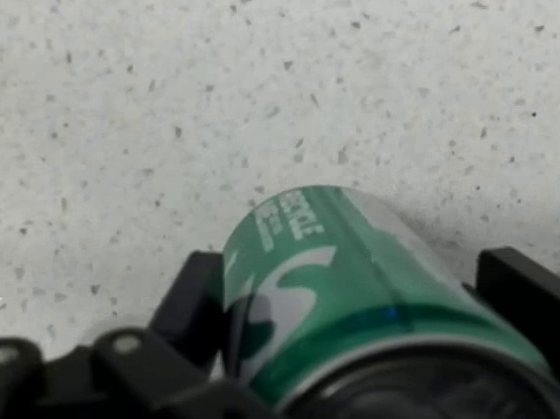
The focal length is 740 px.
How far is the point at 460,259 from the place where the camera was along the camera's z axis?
0.754 ft

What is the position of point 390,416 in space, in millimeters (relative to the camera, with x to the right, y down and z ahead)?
(16, 31, 112)

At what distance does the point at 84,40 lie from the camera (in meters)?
0.200

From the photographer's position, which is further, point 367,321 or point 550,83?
point 550,83

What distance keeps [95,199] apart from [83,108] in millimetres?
27

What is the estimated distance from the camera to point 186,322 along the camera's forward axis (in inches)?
4.98

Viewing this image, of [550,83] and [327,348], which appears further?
[550,83]

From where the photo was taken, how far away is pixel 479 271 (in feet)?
0.551

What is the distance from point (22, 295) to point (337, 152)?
10.3cm

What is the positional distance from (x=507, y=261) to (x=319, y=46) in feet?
0.277

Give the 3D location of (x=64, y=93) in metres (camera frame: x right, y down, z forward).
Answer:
(-0.061, -0.033, 0.203)

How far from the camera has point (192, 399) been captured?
0.324 feet

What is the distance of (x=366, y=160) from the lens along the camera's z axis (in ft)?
0.716

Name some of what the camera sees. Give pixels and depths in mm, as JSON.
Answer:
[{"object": "green can", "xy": [357, 284], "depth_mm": 129}]

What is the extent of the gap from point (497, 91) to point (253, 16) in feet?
0.239

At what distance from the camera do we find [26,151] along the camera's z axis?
20.6 cm

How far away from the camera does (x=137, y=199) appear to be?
0.214 meters

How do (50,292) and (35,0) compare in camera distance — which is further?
(50,292)
